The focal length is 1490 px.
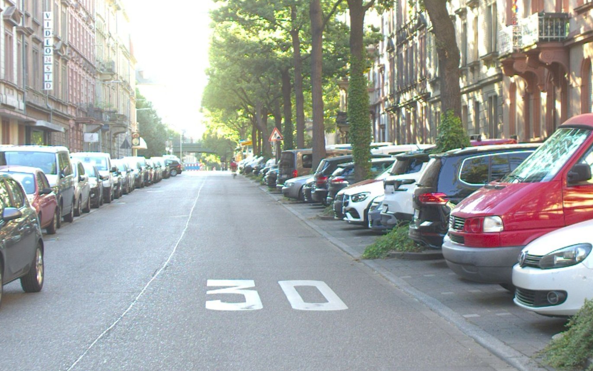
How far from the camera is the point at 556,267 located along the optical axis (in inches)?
504

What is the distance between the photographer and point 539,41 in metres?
46.2

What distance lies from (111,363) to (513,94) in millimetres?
45115

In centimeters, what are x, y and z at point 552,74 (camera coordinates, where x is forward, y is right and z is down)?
(4851, 829, -357)

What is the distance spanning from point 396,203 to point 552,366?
1460 cm

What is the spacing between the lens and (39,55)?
239 feet

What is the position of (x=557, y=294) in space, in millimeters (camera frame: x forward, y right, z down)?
(12660, 2208, 917)

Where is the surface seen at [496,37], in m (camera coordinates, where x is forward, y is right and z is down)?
(58.75, 7.86, -5.76)

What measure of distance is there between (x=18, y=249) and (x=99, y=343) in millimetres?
3123

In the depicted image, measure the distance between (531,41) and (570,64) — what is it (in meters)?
4.58

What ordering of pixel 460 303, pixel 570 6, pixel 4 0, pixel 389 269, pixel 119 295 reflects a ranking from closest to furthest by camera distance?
pixel 460 303
pixel 119 295
pixel 389 269
pixel 570 6
pixel 4 0

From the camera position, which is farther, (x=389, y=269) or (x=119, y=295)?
(x=389, y=269)

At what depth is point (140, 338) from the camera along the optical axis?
1322 cm

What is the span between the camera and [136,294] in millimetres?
17453

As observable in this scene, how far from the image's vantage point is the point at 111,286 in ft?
61.3

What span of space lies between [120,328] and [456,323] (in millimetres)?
3246

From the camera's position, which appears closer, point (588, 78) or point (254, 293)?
point (254, 293)

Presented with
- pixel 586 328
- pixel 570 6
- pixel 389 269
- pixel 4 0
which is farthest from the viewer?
pixel 4 0

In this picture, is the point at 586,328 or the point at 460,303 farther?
the point at 460,303

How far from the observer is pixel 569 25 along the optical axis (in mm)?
44631

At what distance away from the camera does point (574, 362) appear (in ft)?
35.4

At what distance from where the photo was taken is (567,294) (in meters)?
12.6

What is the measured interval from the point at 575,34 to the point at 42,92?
35.4m
